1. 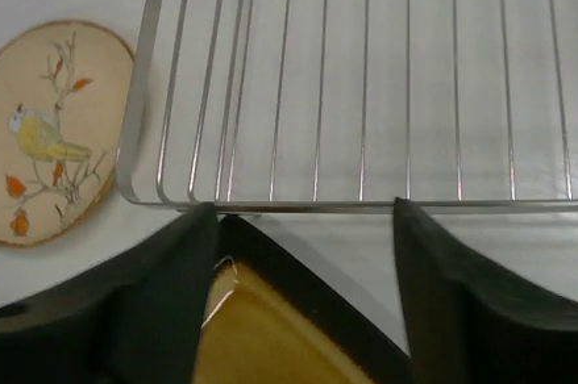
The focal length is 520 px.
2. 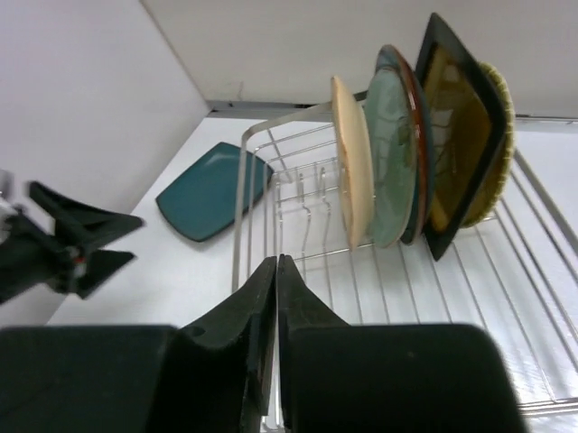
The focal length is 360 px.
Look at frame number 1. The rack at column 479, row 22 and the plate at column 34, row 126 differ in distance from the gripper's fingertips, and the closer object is the rack.
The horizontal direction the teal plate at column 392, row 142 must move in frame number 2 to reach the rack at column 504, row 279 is right.
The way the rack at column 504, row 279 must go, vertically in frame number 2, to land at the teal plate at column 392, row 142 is up.
